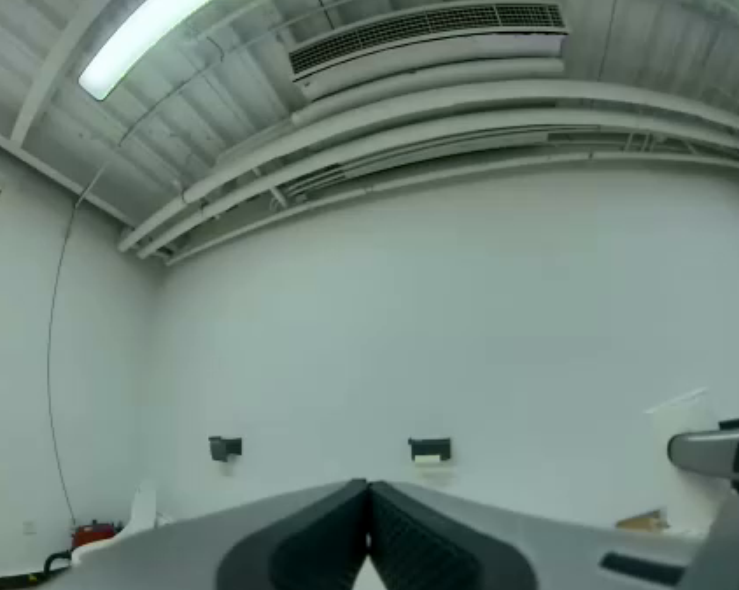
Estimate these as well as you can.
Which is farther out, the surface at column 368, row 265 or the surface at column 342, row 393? surface at column 368, row 265
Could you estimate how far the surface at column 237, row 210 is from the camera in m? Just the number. 2.08
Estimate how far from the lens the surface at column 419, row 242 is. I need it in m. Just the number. 1.43
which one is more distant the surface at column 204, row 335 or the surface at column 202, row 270 surface at column 202, row 270
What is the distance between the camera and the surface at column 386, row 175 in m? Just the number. 1.66
